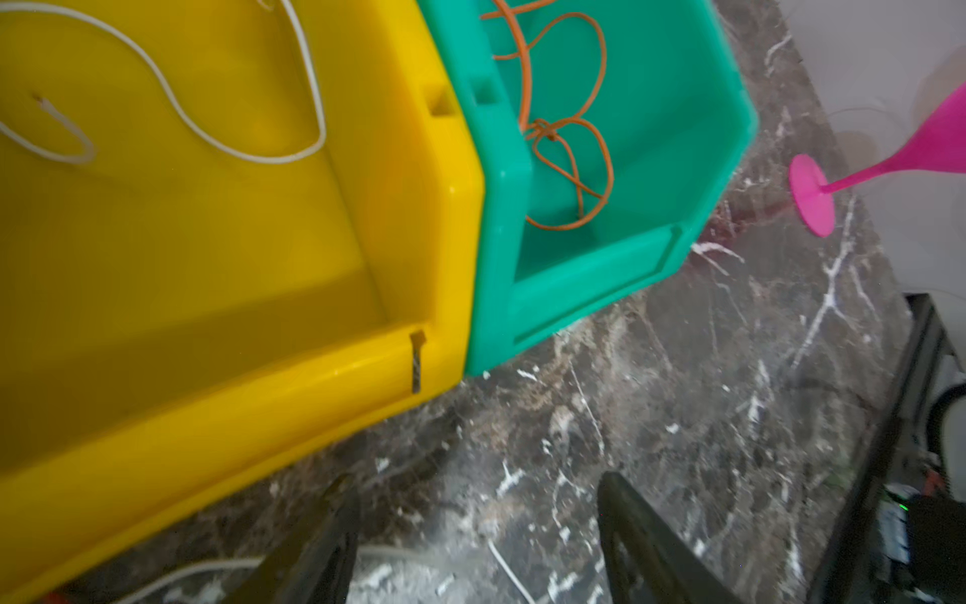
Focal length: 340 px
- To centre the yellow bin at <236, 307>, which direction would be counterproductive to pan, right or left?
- Right.
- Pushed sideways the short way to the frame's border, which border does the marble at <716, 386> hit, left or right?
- Right.
